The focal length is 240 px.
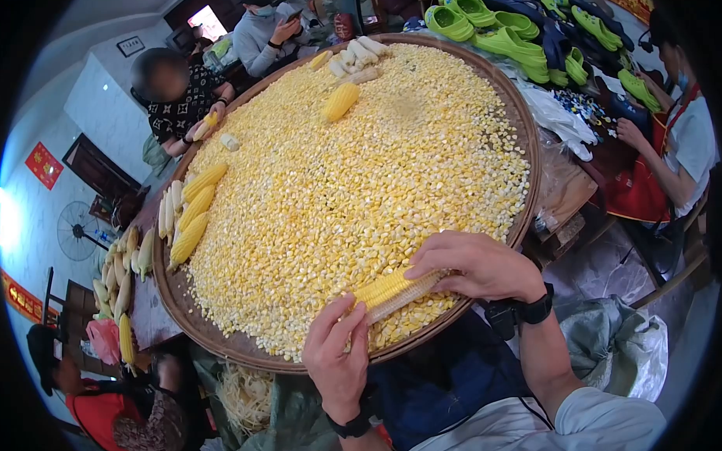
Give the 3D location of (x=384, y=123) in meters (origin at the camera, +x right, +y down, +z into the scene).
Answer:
(0.059, -0.255, 0.562)

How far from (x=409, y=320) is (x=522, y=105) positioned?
48.6cm

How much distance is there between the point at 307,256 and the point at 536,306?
0.39m

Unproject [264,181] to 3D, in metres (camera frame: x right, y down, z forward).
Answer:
(-0.251, -0.113, 0.581)

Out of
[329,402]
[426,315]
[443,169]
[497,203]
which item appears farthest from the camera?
[443,169]

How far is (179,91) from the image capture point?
792 millimetres

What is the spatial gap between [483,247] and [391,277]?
0.425 feet

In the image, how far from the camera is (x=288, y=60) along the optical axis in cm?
100.3

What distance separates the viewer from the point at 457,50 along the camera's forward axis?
560 mm

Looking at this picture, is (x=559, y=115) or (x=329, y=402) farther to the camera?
(x=559, y=115)

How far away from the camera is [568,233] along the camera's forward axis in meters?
0.36

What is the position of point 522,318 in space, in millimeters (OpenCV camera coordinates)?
(211, 122, 244)

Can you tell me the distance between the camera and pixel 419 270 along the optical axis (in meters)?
0.29

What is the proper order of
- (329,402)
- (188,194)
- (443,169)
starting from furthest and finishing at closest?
(188,194), (443,169), (329,402)

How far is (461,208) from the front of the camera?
1.276ft

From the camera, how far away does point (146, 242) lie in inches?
26.86

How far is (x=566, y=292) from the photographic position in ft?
2.31

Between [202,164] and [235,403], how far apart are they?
0.87 meters

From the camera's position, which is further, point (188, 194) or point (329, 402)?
point (188, 194)

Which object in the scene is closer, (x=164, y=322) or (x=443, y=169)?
(x=443, y=169)

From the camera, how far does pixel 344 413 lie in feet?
0.80

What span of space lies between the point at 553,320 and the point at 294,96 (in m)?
0.94

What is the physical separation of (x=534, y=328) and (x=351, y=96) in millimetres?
681
